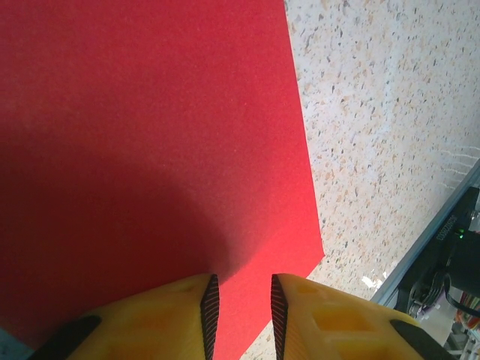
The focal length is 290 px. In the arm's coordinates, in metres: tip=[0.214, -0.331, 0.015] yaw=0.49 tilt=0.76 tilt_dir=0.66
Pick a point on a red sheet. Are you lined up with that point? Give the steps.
Red sheet: at (155, 168)
Going straight down, the gripper lands at: (229, 276)
Gap right in the picture ≈ -0.021 m
Gap up in the picture ≈ 0.043 m
Picture right, in the arm's axes = (cos(yaw), sin(yaw)) = (cos(0.49), sin(0.49)) = (0.882, 0.471)
Picture up, in the arm's axes = (-sin(yaw), cos(yaw)) = (-0.471, 0.882)
Move = gap right × picture right + gap up × picture up = -0.021 × (0.882, 0.471) + 0.043 × (-0.471, 0.882) = (-0.039, 0.028) m
New position = tip + move = (0.214, -0.331) + (-0.039, 0.028) = (0.175, -0.303) m
Distance to move = √((-0.039)² + 0.028²) = 0.048 m
Lined up (within 0.02 m)? 0.048 ≥ 0.02, so no
